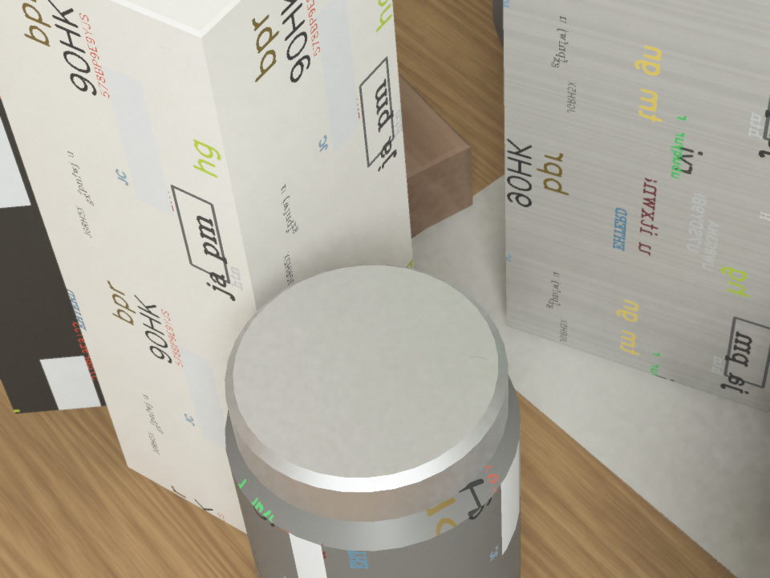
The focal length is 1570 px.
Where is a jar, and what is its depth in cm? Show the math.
Location: (375, 430)
Endpoints: (226, 421), (520, 421)
Apparent size = 520 − 226 = 294 px
Real size ≈ 6.3 cm
Distance = focal length × real size ÷ apparent size = 1570 × 6.3 ÷ 294 = 33.6 cm
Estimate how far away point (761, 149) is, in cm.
41.0
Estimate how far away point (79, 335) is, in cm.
48.0
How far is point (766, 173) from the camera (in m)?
0.416
